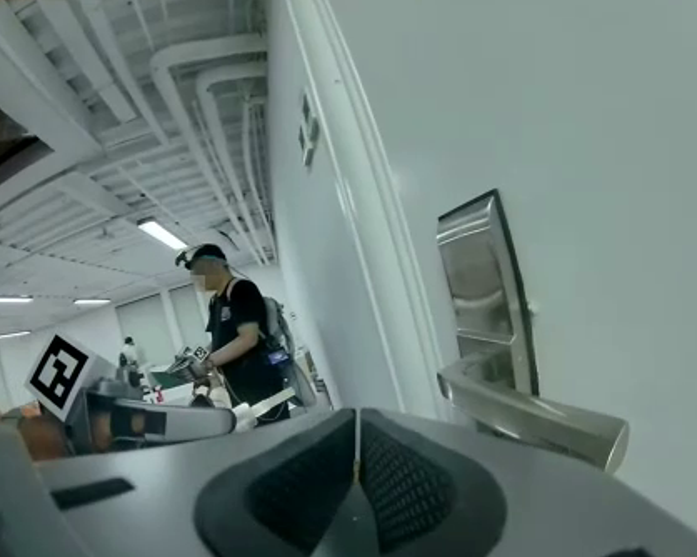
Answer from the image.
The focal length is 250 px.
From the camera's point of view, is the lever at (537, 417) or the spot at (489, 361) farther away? spot at (489, 361)
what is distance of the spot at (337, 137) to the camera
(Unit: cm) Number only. 34.9
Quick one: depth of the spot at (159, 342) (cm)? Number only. 321.5
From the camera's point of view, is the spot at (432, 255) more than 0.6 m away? no
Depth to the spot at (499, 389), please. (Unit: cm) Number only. 12.6
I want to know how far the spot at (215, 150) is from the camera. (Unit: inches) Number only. 65.9
